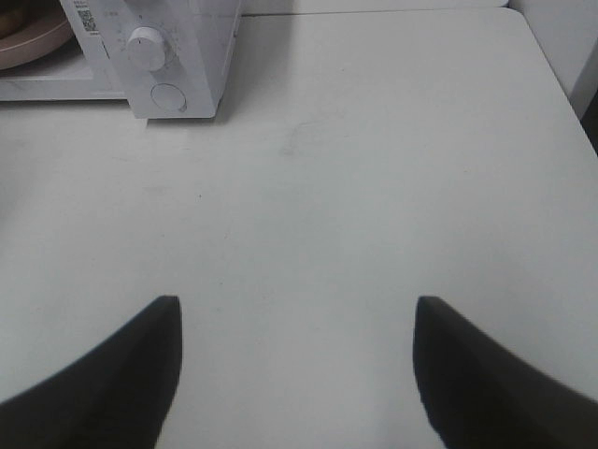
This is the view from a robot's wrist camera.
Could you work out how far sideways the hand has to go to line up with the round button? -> left: 13cm
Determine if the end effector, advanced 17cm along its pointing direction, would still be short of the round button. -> yes
